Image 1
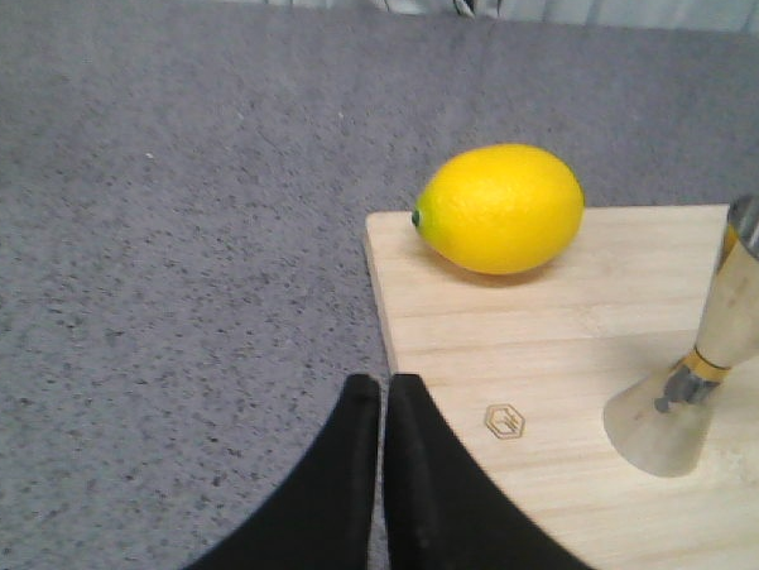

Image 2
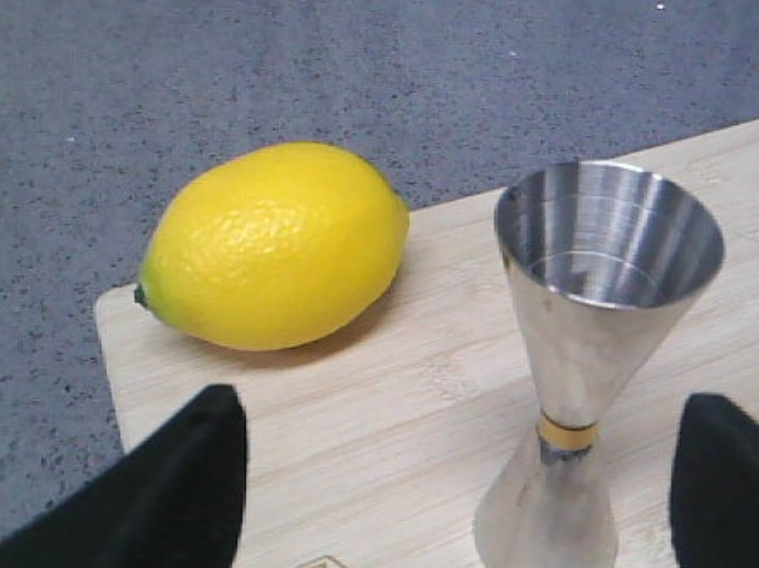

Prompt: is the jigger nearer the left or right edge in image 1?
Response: Right.

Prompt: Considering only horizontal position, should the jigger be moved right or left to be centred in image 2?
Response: Left.

